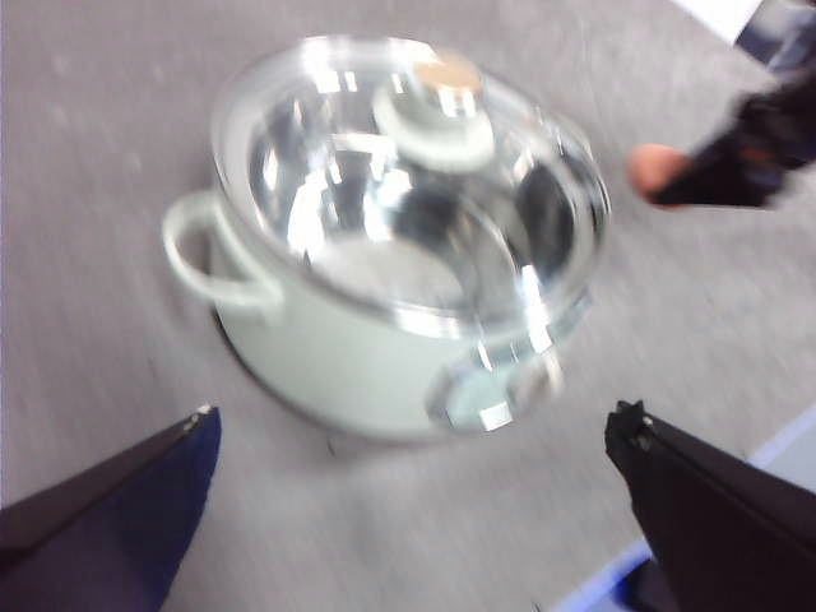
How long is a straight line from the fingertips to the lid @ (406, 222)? roughly 35 cm
